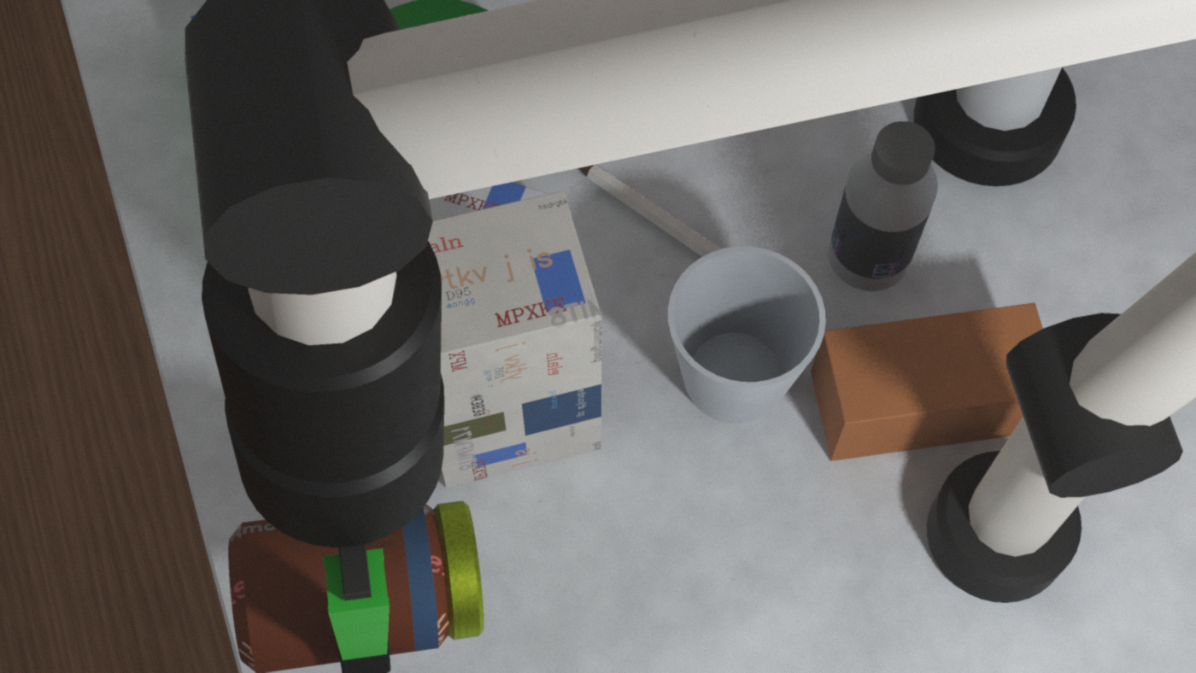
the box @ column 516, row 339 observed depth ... 0.684 m.
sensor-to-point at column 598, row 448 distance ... 0.831 m.
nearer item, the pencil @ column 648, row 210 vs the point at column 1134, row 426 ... The point at column 1134, row 426.
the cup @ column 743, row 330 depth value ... 0.856 m.
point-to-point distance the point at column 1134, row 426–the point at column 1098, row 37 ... 0.290 m.
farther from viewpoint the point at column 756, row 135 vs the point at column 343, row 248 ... The point at column 756, row 135.
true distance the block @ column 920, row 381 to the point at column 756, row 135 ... 0.203 m.
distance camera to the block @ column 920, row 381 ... 0.792 m.
